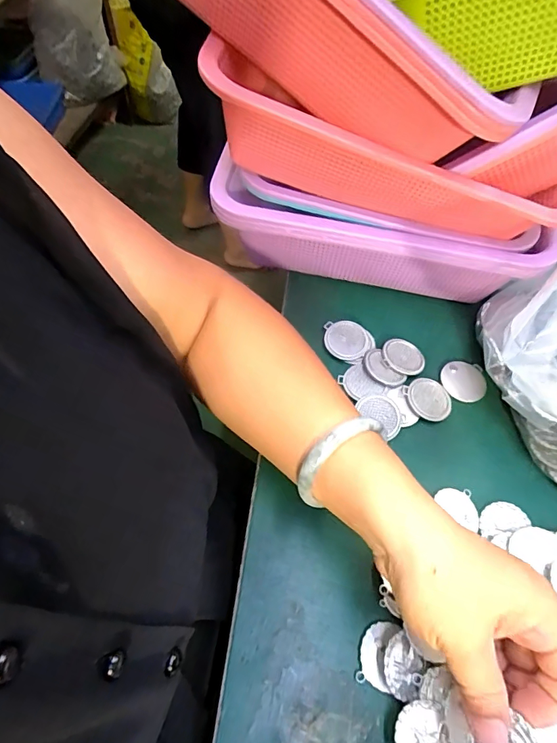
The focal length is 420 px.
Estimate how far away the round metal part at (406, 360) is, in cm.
38.1
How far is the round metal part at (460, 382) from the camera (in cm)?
37.8
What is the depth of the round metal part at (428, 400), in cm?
36.3
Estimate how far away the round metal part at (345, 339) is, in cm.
38.6
